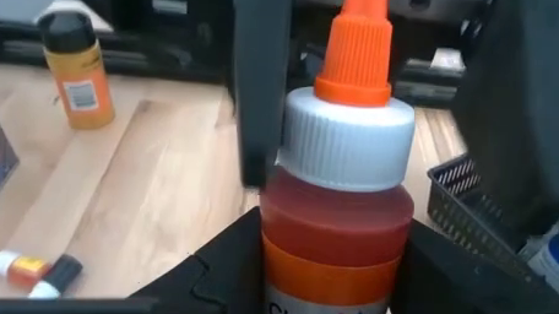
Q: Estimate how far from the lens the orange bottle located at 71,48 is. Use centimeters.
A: roughly 35.7 cm
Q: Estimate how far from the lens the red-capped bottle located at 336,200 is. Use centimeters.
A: roughly 7.7 cm
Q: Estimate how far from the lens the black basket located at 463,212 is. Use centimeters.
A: roughly 32.9 cm
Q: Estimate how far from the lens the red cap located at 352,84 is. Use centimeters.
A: roughly 7.6 cm
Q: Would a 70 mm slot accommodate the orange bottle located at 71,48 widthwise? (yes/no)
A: yes
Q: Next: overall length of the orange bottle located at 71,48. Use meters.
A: roughly 0.114 m
